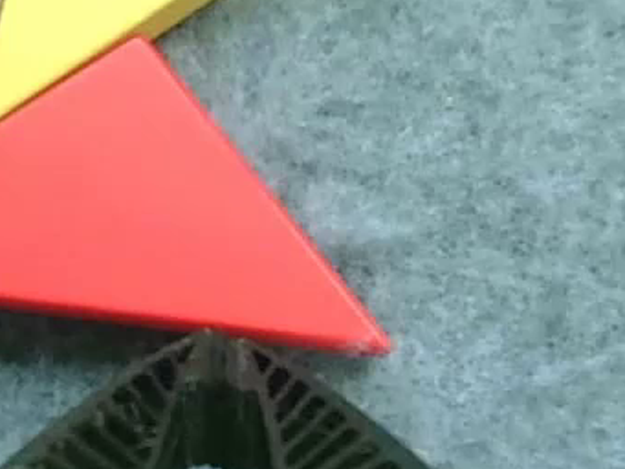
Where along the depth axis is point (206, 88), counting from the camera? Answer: It's roughly 14.5 centimetres from the lens.
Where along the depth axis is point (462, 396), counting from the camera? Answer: It's roughly 13.8 centimetres from the lens.
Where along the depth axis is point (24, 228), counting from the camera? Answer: It's roughly 12.5 centimetres from the lens.
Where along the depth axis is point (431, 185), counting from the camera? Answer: It's roughly 14.2 centimetres from the lens.
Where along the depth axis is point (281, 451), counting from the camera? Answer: It's roughly 10.1 centimetres from the lens.
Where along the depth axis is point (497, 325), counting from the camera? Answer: It's roughly 13.9 centimetres from the lens.
